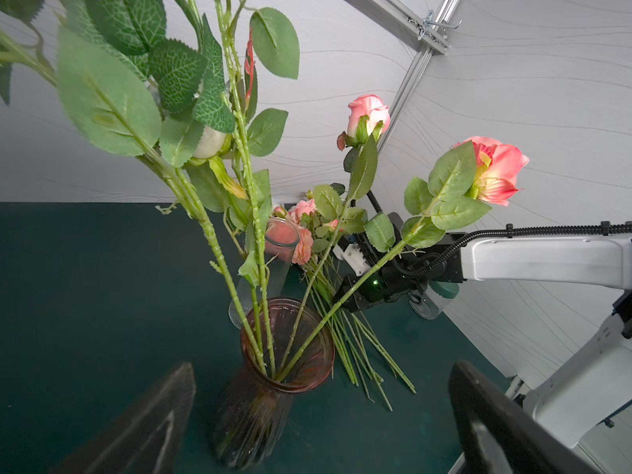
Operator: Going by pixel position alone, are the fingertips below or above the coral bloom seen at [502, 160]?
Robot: Below.
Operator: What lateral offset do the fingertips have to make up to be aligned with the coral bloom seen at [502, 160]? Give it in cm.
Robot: 18.1 right
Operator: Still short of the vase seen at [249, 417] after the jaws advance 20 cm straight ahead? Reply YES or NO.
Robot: NO.
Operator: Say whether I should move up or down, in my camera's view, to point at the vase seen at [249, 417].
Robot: down
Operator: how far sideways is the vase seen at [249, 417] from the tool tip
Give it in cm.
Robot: 7.8 left
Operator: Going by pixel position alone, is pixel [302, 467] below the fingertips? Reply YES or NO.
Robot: YES.
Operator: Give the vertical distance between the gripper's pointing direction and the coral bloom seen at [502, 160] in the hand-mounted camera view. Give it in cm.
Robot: 2.7 up
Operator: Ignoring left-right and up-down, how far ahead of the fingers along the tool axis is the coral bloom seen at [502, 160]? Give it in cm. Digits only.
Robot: 20.1
